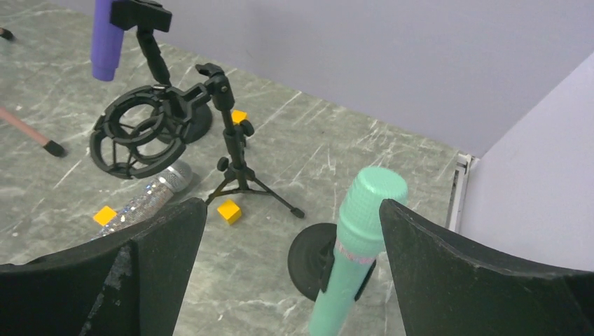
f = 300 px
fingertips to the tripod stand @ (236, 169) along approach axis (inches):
7.3
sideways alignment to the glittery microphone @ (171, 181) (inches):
left 7.5
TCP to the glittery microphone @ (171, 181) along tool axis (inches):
7.7
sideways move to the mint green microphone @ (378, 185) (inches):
right 2.3
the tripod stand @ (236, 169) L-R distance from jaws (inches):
left 3.4
